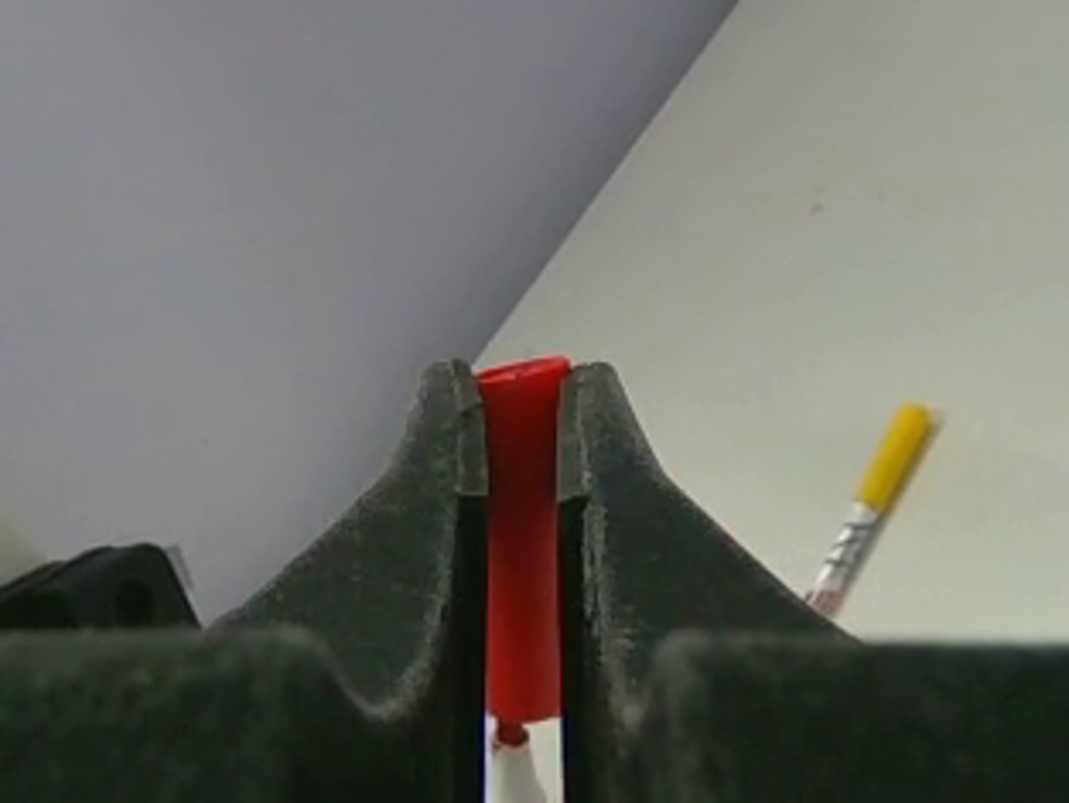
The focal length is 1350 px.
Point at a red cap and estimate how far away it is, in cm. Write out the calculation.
Location: (520, 387)
Endpoints: (524, 363), (524, 722)
Span in pixels = 722 - 363 = 359 px
Real span ≈ 3.4 cm
Depth = focal length · real span / span in pixels = 1350 · 3.4 / 359 = 12.8 cm
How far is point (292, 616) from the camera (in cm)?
8.0
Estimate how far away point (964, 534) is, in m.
0.435
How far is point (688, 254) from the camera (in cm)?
70.6
